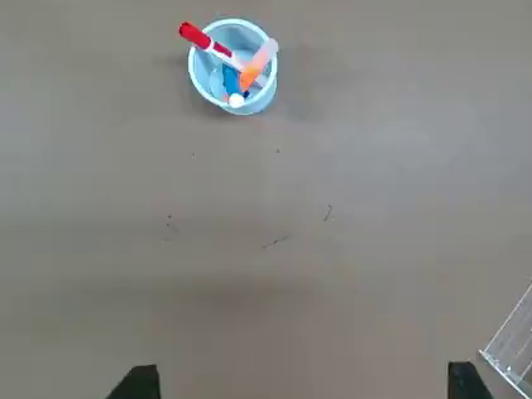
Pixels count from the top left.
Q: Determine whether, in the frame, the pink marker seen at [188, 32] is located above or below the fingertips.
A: Above.
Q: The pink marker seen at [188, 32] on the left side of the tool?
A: yep
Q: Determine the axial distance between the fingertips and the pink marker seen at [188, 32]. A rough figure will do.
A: About 13 inches.
